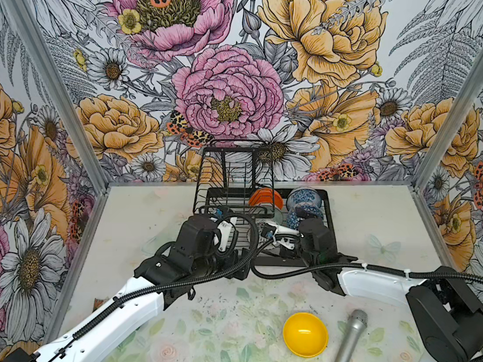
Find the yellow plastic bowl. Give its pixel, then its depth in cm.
(304, 335), 86.5 cm
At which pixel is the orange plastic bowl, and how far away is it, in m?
(275, 198), 1.088 m
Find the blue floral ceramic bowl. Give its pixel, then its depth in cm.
(302, 194), 113.1 cm
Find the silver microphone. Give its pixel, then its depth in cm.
(358, 320), 86.5 cm
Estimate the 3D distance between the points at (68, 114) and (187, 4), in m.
0.488
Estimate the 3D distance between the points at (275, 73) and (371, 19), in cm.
27.6
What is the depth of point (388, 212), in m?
1.172
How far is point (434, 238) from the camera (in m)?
1.114
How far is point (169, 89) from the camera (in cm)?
99.0
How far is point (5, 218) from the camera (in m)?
0.782
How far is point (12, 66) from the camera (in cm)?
80.8
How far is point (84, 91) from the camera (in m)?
0.990
